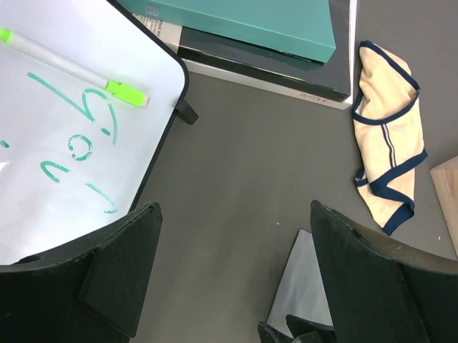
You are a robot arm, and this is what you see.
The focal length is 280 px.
the green marker at x=15, y=41 forward offset from fingertips along the tool axis: 108 mm
the whiteboard at x=79, y=146 side relative to gripper (left/right): left
sideways offset of the green marker at x=15, y=41 from fingertips: left by 151 mm
